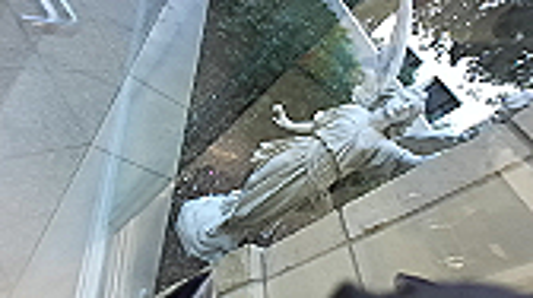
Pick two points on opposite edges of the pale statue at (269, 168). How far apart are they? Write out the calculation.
Real size ≈ 101.0 cm
Opposite edges: (182, 213), (423, 92)
Size in the image = √((423 - 182)² + (213 - 92)²) = 270 px
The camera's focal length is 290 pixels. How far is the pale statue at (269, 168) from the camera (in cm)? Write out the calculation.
Distance from the camera = focal length · real size / size in the image = 290 · 101.0 / 270 = 108.5 cm
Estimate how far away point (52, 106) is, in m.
1.563
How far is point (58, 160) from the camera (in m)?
1.470
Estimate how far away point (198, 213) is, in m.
1.113
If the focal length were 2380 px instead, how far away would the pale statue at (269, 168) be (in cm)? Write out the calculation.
Distance from the camera = focal length · real size / size in the image = 2380 · 101.0 / 270 = 890.3 cm
